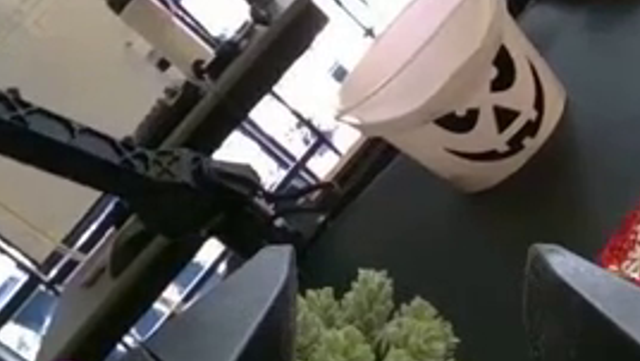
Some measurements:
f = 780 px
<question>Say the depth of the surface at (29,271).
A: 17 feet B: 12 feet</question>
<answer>B</answer>
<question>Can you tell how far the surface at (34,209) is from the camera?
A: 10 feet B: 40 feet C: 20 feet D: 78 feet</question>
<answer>A</answer>
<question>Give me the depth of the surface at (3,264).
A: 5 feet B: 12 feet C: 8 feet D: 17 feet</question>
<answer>B</answer>
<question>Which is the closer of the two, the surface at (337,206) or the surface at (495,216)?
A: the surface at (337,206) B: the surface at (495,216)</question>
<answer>B</answer>
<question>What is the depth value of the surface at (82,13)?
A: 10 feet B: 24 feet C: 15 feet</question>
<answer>A</answer>
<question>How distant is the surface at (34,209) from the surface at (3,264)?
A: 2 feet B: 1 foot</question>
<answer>A</answer>
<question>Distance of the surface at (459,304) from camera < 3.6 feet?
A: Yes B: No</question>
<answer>A</answer>
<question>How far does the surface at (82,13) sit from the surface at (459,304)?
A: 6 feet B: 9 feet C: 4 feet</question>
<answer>B</answer>
